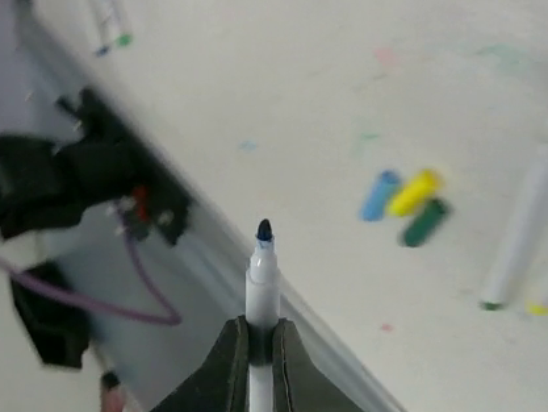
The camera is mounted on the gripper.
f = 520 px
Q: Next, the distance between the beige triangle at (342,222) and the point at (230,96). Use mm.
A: I can't answer that: there isn't a beige triangle in the photo.
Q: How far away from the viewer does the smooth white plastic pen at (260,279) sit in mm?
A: 122 mm
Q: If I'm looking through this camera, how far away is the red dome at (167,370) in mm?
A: I can't find the red dome in this picture.
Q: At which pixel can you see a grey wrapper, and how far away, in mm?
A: There isn't a grey wrapper in this view.
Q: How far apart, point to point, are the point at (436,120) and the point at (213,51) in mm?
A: 186 mm
